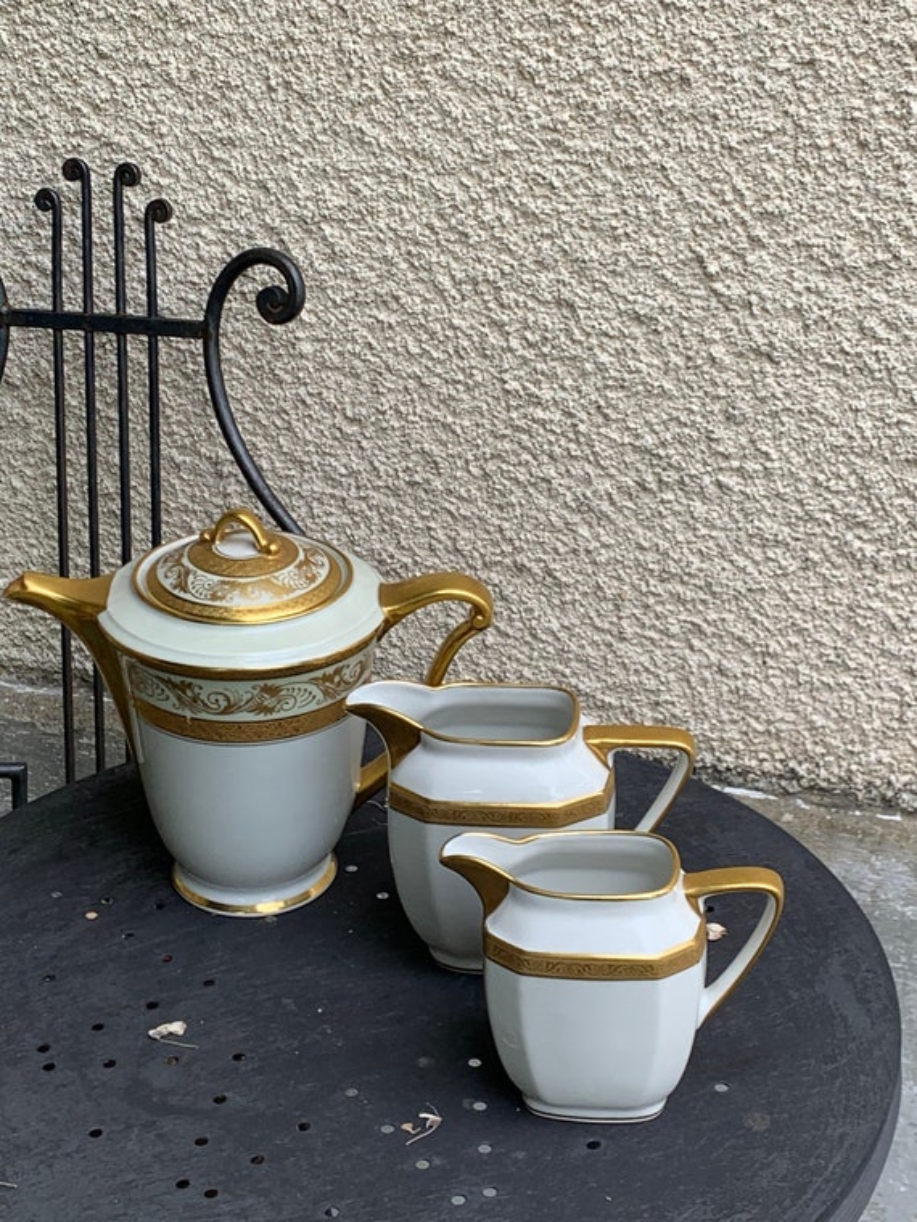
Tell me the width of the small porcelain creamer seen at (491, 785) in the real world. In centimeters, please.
14.5 cm
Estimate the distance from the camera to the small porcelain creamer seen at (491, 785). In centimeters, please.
103.8 cm
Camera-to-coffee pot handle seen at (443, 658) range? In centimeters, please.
115.8 cm
